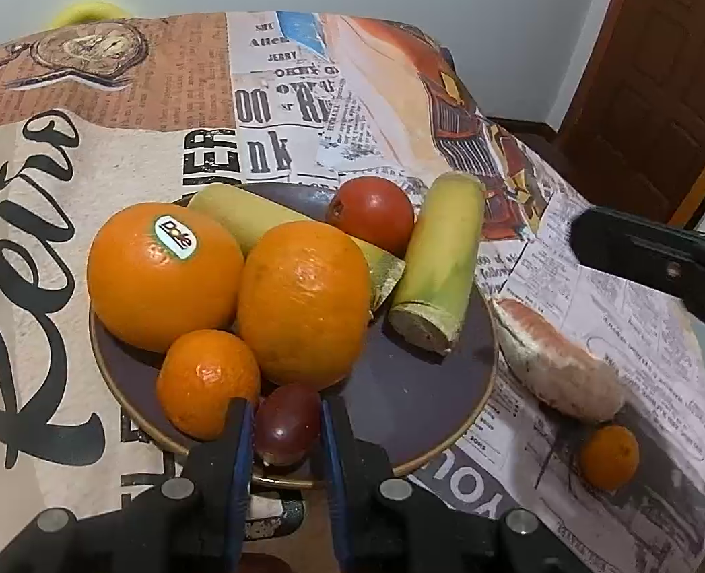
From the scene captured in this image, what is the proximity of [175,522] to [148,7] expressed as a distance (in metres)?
1.231

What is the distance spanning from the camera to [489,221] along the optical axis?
290 mm

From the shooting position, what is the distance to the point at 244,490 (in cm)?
8.3

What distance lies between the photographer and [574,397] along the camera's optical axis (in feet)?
0.603

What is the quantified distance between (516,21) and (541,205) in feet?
5.216

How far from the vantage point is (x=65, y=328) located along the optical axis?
160 millimetres

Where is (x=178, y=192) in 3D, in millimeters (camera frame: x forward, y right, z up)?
(252, -113, 63)

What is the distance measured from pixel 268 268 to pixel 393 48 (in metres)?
0.389

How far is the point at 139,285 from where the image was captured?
0.126m

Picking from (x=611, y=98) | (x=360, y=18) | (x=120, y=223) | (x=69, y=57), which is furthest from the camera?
(x=611, y=98)

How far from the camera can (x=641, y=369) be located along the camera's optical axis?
0.234 m

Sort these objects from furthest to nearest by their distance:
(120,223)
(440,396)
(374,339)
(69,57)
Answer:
(69,57), (374,339), (440,396), (120,223)

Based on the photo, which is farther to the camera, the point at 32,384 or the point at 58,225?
the point at 58,225

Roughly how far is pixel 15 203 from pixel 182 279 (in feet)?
0.515

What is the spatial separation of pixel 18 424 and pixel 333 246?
14.8 centimetres

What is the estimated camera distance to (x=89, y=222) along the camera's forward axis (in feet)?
0.701

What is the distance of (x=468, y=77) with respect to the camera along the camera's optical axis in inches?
60.90

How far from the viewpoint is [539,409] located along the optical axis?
0.195m

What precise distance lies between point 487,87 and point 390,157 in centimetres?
162.2

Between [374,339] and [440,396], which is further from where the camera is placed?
[374,339]

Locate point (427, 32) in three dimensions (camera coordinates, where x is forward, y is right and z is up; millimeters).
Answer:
(1300, 305, 924)

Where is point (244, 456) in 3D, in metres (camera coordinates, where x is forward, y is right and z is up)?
(0.091, -0.025, -0.041)
